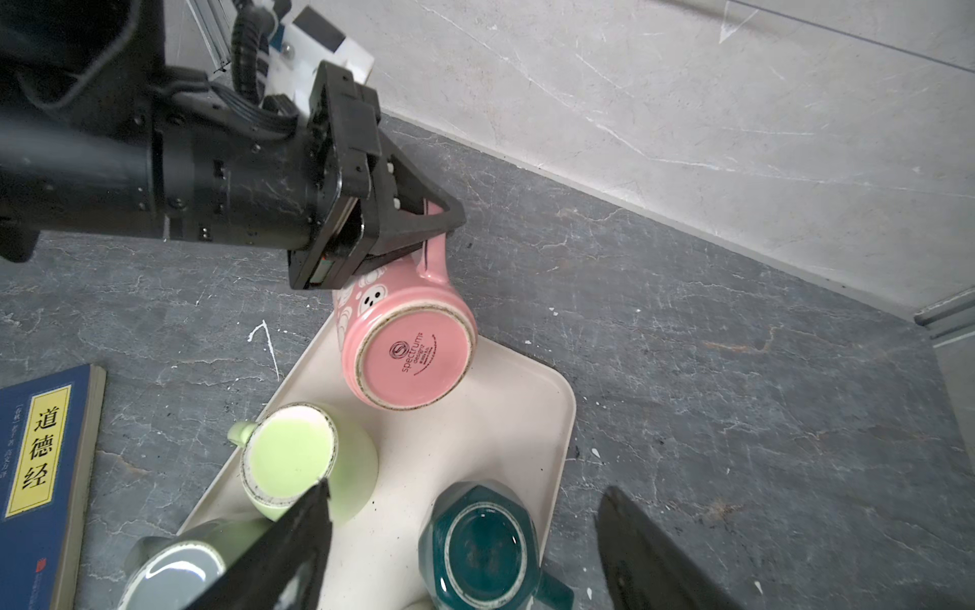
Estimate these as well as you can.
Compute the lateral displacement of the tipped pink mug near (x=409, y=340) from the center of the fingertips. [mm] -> 35 mm left.
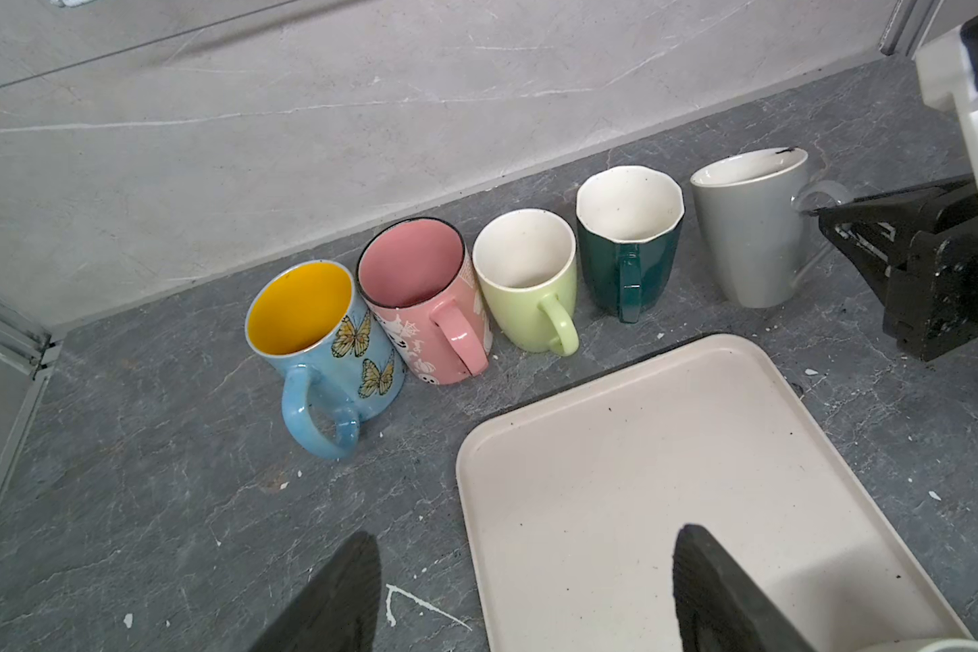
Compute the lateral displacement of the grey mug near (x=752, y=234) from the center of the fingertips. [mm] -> 169 mm right.
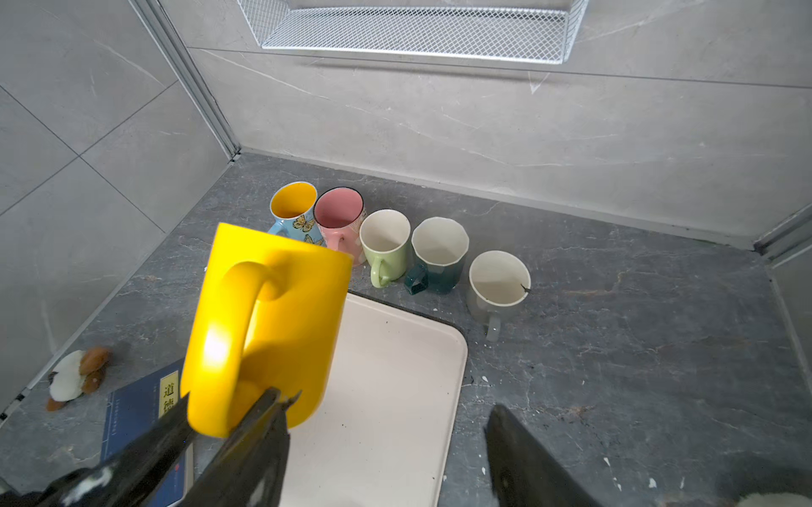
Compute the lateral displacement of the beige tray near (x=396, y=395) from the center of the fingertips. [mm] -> 5 mm right.
